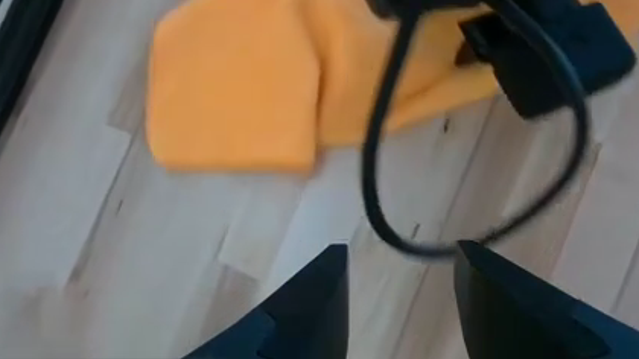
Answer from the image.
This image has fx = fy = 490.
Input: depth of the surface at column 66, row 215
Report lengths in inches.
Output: About 14 in
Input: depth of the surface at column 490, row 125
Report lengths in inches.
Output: About 13 in
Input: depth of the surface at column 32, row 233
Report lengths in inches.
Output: About 15 in
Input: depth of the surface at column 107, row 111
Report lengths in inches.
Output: About 15 in
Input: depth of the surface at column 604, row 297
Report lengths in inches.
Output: About 12 in
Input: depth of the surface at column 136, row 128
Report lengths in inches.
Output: About 14 in
